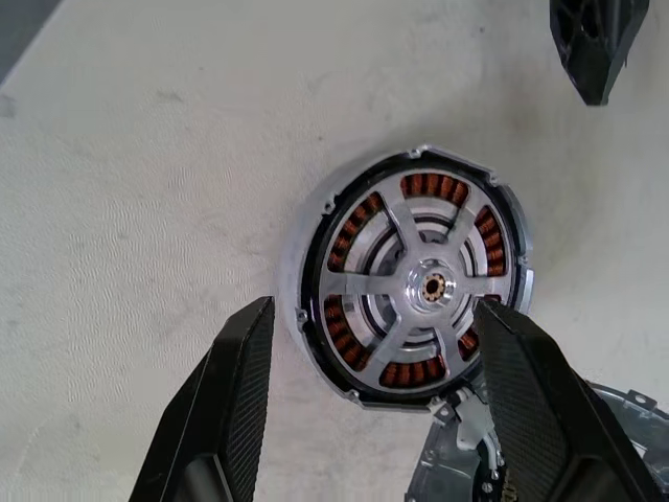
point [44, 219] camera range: 12.2 centimetres
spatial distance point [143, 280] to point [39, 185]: 4.1 centimetres
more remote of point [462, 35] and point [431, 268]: point [462, 35]
